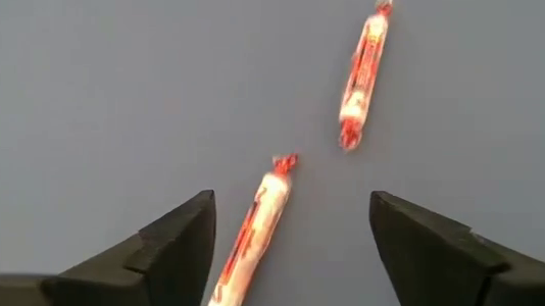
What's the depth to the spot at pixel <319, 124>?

16 centimetres

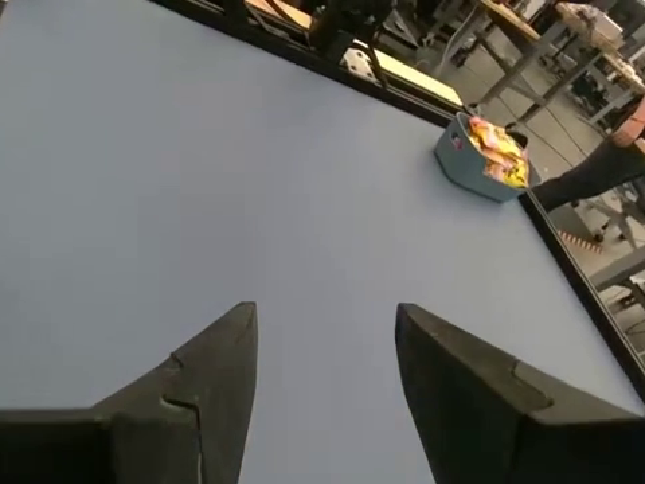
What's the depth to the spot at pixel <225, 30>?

53 centimetres

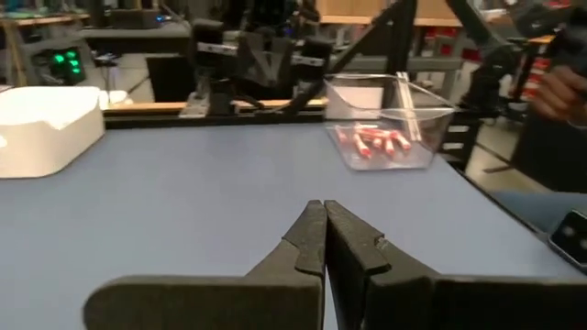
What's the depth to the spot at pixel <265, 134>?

57 centimetres

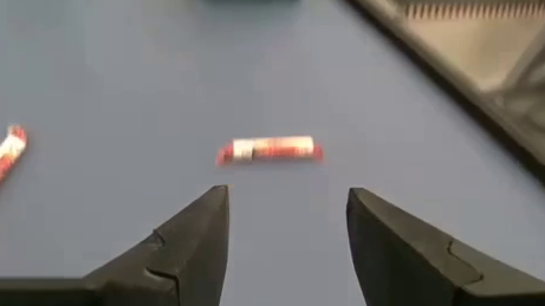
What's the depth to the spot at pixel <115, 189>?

24 centimetres

